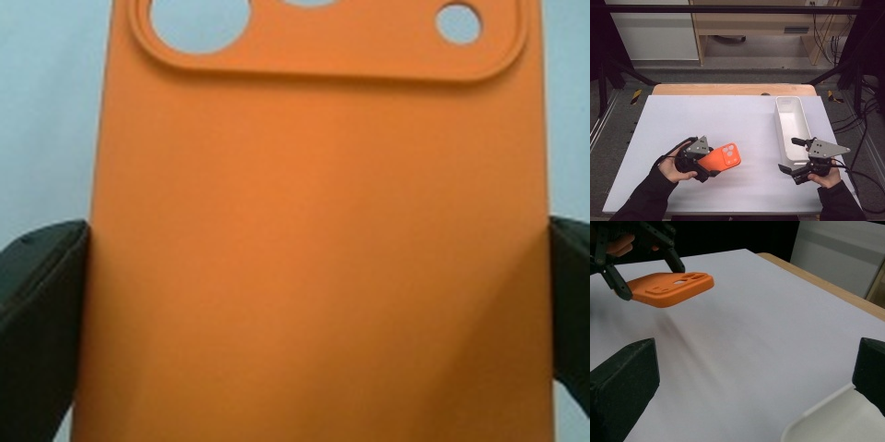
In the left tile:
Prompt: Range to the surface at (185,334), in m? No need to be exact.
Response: 0.08 m

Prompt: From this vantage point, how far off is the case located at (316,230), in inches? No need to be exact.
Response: 3 in

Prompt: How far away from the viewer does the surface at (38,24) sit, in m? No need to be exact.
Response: 0.23 m

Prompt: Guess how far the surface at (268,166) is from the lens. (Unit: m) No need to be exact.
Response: 0.08 m

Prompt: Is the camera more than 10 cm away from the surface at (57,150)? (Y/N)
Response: Y

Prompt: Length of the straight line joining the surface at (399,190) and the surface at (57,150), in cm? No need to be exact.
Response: 16 cm

